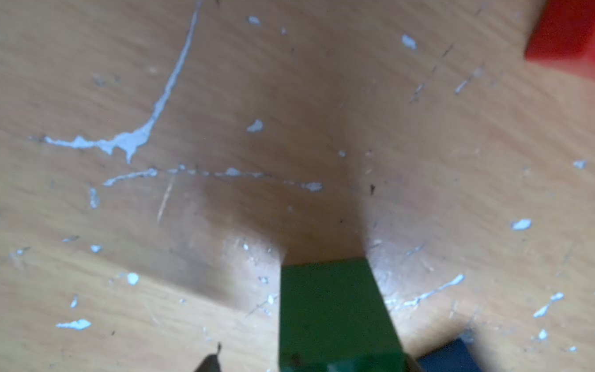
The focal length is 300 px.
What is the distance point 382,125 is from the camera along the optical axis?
91mm

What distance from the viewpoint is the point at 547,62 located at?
0.08m

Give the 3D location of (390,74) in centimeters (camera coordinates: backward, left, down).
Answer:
(-8.6, -2.7, -2.9)

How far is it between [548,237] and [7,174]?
0.598 ft

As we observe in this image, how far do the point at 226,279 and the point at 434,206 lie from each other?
7.7 cm

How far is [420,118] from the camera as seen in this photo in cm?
9.0

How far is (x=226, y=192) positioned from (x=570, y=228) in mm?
124

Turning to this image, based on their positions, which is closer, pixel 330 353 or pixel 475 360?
pixel 330 353

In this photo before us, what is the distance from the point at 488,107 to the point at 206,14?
0.275 ft

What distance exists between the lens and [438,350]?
12.6cm

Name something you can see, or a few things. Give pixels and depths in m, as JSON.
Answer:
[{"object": "green brick", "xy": [340, 334], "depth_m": 0.078}]

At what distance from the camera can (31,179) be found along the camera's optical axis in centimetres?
9.1

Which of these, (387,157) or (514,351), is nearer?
(387,157)

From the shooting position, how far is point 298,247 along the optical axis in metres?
0.10

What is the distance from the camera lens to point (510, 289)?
0.12m

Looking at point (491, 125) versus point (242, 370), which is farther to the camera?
point (242, 370)

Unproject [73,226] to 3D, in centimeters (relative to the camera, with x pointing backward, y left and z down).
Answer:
(-9.7, 7.3, 1.3)

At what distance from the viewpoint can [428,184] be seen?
0.10 meters
